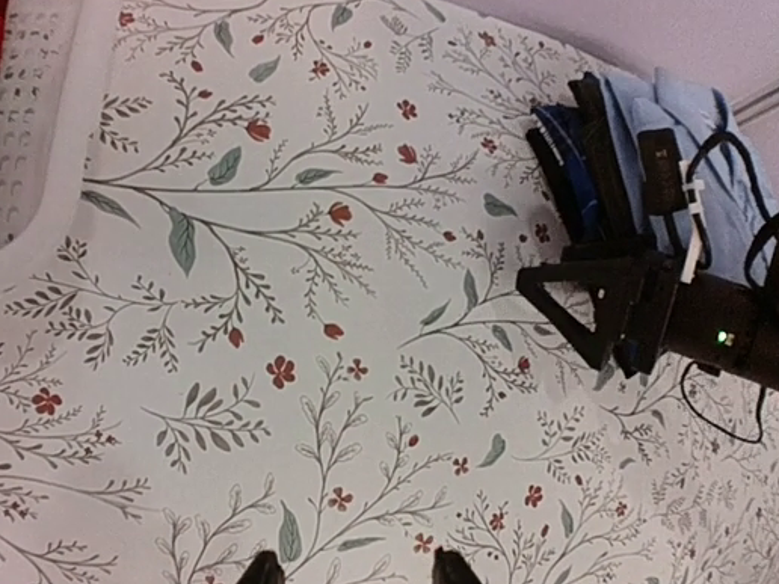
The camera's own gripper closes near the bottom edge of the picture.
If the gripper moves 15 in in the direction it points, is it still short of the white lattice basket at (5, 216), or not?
nope
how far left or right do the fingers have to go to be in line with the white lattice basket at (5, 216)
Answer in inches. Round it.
7 in to the left
